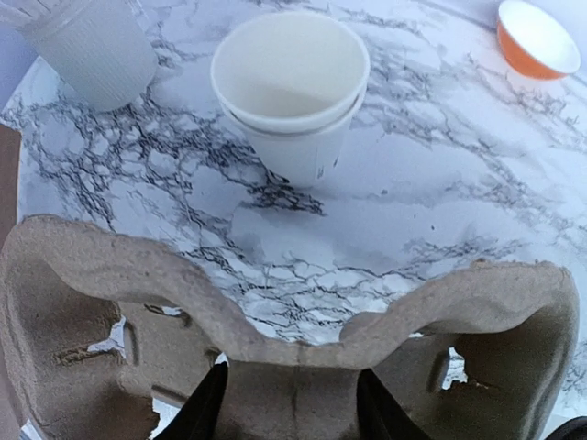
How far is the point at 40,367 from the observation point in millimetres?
82

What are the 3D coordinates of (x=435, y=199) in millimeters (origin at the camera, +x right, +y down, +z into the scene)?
(131, -16, 258)

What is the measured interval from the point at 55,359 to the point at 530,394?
0.18 metres

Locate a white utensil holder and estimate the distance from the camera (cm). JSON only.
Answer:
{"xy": [92, 45], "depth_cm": 22.9}

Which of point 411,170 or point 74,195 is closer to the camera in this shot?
point 411,170

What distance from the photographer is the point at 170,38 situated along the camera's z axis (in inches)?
13.50

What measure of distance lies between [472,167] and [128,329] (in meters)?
0.30

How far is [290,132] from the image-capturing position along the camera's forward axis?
0.15 m

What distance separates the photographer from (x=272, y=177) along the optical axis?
27.7 cm

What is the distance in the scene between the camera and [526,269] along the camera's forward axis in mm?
62

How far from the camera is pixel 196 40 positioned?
13.19 inches

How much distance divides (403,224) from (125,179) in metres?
0.27

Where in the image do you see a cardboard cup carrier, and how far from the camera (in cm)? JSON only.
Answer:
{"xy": [293, 367], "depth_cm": 5.9}

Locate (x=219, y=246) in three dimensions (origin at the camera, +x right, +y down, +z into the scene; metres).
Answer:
(-0.057, 0.024, 0.266)

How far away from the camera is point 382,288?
244 mm

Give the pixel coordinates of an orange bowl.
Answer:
(537, 38)

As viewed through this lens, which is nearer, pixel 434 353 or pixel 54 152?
pixel 434 353

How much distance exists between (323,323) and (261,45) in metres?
0.21

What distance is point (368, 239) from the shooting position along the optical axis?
0.26m
